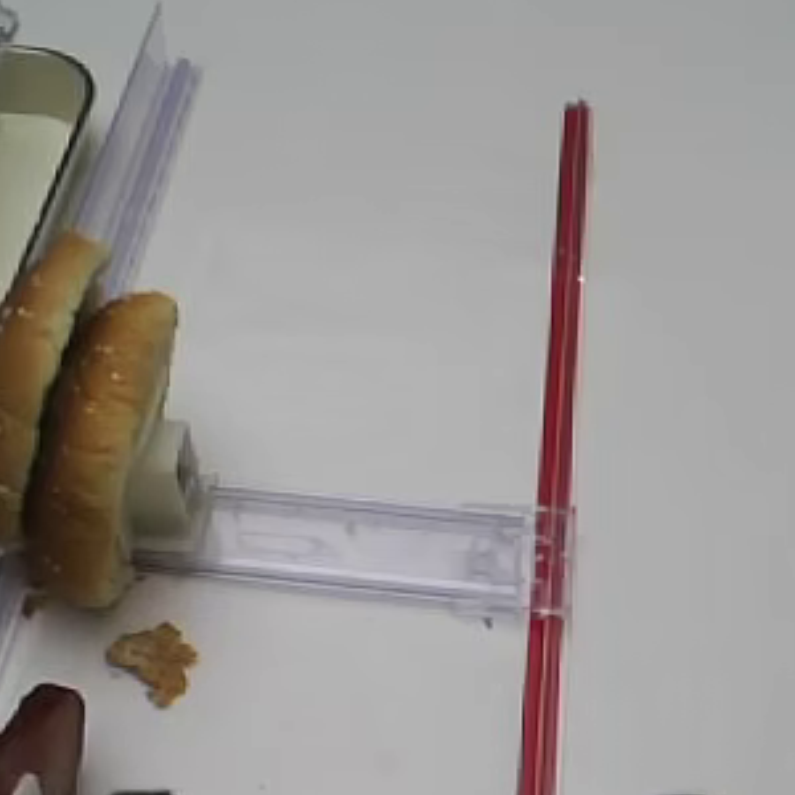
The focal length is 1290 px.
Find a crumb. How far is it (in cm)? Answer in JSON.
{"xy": [157, 661], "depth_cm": 37.8}
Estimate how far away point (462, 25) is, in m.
0.56
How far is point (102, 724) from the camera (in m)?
0.37
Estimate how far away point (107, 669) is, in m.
0.38
